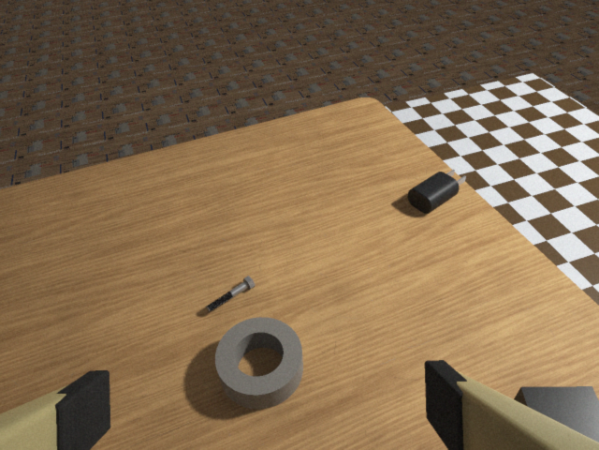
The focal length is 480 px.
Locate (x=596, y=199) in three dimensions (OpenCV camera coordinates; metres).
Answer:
(0.267, -0.023, 0.431)

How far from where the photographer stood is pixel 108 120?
2.007m

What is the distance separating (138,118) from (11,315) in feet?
5.852

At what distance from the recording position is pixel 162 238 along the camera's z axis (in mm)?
415

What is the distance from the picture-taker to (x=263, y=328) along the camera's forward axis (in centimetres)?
32.3

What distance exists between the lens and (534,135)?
0.505 metres

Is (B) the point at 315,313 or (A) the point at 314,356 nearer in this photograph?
(A) the point at 314,356

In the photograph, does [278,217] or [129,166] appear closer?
[278,217]

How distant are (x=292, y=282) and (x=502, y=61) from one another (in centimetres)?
226.1

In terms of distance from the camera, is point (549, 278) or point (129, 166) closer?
point (549, 278)

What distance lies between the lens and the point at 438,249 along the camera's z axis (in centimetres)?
39.3

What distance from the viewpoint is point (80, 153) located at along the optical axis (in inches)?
72.56

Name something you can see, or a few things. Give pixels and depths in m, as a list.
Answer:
- block (565, 406): 0.257 m
- charger (434, 191): 0.416 m
- bolt (231, 293): 0.360 m

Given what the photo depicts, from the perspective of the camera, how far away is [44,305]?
36.8 centimetres

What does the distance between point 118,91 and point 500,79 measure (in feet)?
5.639

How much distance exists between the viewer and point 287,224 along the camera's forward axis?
1.382 feet

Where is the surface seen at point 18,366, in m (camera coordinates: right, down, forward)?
(-0.194, 0.097, 0.331)

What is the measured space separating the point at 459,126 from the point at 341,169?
15.1 cm
